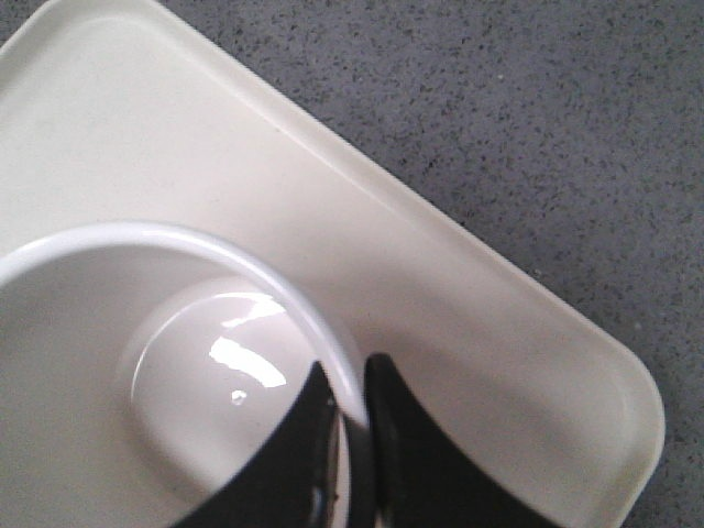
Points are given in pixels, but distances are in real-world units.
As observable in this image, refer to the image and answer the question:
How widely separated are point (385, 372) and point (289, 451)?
31 millimetres

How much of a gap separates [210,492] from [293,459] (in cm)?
9.7

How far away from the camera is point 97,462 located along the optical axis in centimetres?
14.7

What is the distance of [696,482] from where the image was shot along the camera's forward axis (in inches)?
8.78

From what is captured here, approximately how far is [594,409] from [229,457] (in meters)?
0.15

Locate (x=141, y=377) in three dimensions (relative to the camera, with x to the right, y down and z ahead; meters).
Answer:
(-0.061, 0.037, 0.161)

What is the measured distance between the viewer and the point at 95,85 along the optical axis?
23.1 centimetres

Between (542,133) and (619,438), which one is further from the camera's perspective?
(542,133)

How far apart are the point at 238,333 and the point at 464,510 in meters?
0.11

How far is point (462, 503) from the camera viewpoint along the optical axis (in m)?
0.07

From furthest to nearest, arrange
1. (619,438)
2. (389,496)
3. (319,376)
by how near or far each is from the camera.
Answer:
(619,438), (319,376), (389,496)

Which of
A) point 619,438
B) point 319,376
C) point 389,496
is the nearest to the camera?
point 389,496

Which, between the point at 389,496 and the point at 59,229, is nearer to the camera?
the point at 389,496

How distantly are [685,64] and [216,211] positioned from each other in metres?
0.22

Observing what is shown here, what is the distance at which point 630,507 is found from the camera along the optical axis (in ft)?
0.67

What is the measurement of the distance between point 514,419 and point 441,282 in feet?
0.20

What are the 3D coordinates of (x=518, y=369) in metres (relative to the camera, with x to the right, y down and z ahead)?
(0.069, 0.048, 0.221)

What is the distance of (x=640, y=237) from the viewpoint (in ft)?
0.78

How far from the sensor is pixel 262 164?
0.23 meters

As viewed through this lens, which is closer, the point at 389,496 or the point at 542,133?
the point at 389,496

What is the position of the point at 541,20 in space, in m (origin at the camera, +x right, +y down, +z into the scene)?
(0.089, -0.106, 0.252)

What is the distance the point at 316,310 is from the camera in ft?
0.35

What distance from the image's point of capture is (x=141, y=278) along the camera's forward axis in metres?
0.14
